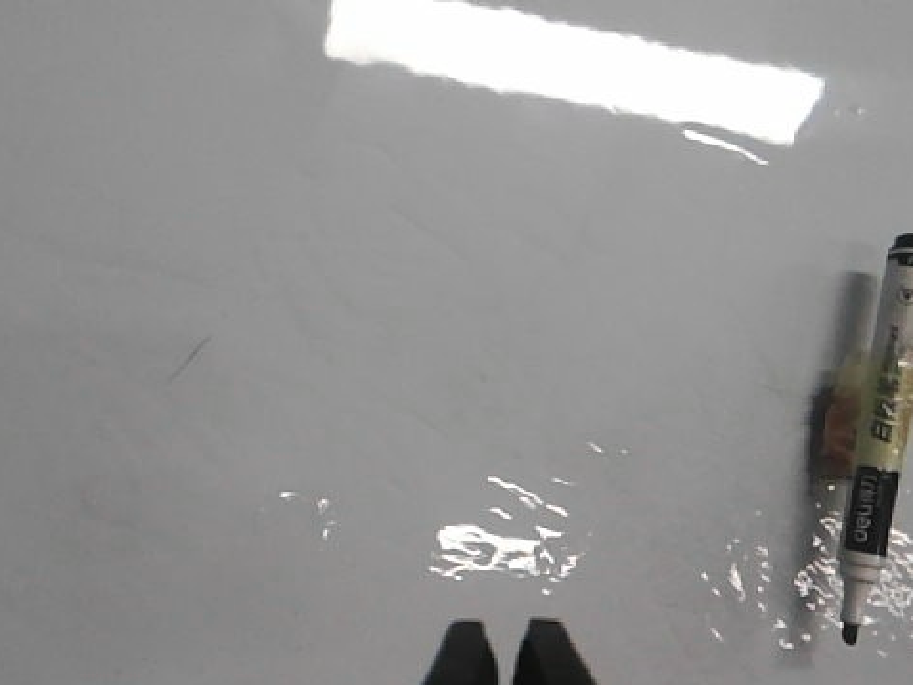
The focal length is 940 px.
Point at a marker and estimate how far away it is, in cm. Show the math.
Location: (898, 362)
Opposite edges: (856, 434), (907, 443)
Apparent size = √((907 − 856)² + (443 − 434)²) = 52 px
Actual size ≈ 1.6 cm
Distance from the camera = focal length × actual size ÷ apparent size = 940 × 1.6 ÷ 52 = 28.9 cm
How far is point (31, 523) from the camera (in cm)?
25.7
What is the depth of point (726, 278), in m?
0.322
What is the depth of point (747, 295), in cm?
32.4
